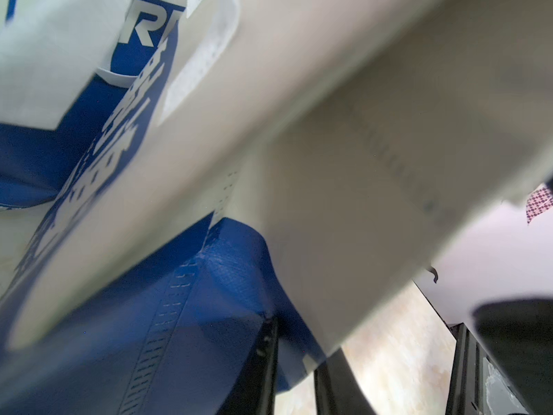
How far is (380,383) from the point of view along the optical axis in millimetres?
313

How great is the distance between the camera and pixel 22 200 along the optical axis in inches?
6.68

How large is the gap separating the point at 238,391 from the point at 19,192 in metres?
0.186

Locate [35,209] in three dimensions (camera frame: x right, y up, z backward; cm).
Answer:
(-18.1, -0.1, -18.9)

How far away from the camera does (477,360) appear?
1.565 feet

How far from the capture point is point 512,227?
46.7 cm

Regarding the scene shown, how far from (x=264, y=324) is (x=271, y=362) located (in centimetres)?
2.0

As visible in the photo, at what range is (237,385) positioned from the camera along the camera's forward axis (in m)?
0.064

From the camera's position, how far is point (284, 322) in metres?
0.086

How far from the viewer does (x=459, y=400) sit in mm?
375

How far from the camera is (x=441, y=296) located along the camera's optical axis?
1.892ft

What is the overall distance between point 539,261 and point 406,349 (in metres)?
0.348

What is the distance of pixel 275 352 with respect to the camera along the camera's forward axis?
2.95 inches

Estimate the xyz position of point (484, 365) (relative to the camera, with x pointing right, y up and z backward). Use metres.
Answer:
(0.450, -0.319, -0.479)

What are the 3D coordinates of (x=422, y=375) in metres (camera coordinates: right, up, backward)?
(0.238, -0.255, -0.370)
